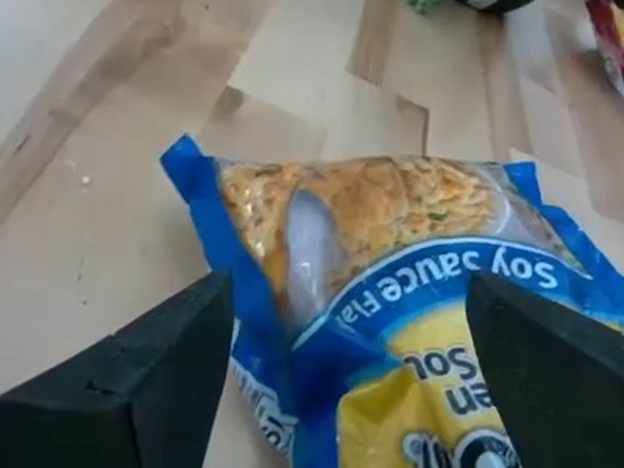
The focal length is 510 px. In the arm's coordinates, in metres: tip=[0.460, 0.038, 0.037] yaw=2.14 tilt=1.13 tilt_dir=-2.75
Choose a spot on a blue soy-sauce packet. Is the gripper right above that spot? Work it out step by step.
Blue soy-sauce packet: at (405, 255)
Spot straight below the gripper: (334, 316)
Gap right in the image ≈ 0.020 m
Gap up in the image ≈ 0.022 m
Image right, in the arm's axes = (cos(yaw), sin(yaw)) = (cos(2.14), sin(2.14)) = (-0.539, 0.842)
Image up, in the arm's axes = (-sin(yaw), cos(yaw)) = (-0.842, -0.539)
Move = gap right × image right + gap up × image up = 0.020 × (-0.539, 0.842) + 0.022 × (-0.842, -0.539) = (-0.029, 0.005) m
Target = tip + move = (0.460, 0.038) + (-0.029, 0.005) = (0.431, 0.043) m
Length of the move = √((-0.029)² + 0.005²) = 0.029 m
Lined up (within 0.02 m)? 0.029 ≥ 0.02, so no
